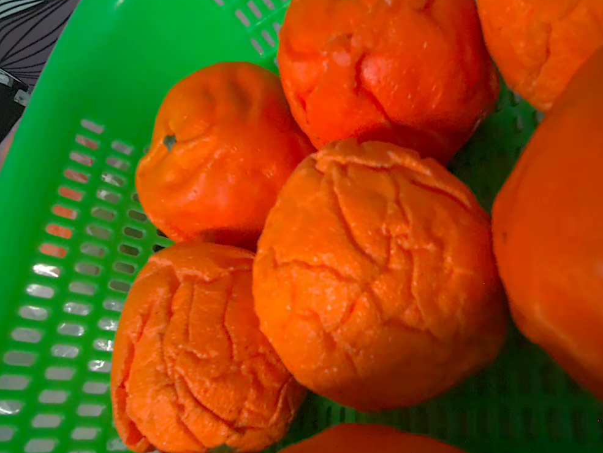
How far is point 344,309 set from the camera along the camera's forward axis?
88mm

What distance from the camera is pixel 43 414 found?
15.9 cm

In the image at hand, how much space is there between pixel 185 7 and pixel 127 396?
0.495ft

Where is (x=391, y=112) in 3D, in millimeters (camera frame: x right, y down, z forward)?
(27, -30, 118)

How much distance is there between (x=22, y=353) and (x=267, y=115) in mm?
117

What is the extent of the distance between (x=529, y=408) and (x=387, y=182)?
7.4 cm

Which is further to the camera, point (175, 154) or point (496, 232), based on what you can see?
point (175, 154)

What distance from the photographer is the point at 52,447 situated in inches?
6.19

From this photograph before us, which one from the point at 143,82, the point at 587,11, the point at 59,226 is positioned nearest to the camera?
the point at 587,11

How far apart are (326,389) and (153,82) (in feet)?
0.553

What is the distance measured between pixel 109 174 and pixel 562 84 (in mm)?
175

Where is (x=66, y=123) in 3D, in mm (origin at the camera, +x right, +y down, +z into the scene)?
(-95, -39, 190)

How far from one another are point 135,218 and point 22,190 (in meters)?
0.039

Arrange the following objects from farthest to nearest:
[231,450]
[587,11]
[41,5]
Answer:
[41,5] > [231,450] > [587,11]

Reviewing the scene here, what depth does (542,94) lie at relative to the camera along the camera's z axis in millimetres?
100

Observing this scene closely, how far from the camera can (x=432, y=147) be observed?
0.124m

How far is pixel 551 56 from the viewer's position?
92 millimetres

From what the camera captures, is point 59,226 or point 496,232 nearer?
point 496,232

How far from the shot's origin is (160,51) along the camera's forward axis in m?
0.207

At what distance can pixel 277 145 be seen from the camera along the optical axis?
153 millimetres

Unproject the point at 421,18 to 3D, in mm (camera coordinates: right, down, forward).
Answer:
(34, -53, 113)

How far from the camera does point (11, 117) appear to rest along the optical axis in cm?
47.5

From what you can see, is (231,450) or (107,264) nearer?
(231,450)
